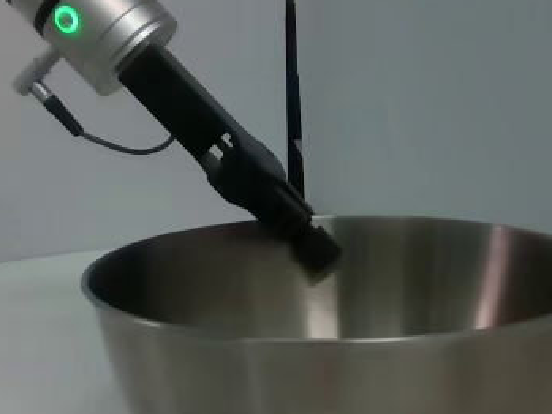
(1) How much distance lies between pixel (40, 288) and pixel (176, 299), point to point (m)? Round it. Return JSON.
Solution: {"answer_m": 0.33}
(2) How far back from the lens is pixel (217, 168) (m)? Round it. Return JSON.
Solution: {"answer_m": 0.47}
(3) Which is nearest the camera out of pixel (40, 288) and pixel (339, 29)? Return JSON.
Solution: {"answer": "pixel (40, 288)"}
(4) Depth estimate for pixel (176, 299), please. Answer in m. Round it. Return JSON.
Solution: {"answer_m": 0.47}
(5) Report the depth value at pixel (370, 386). Answer in m. Round it. Return JSON.
Solution: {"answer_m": 0.31}
(6) Let me know the depth of pixel (369, 22). Answer in m. Round it. Return JSON.
Solution: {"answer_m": 0.90}
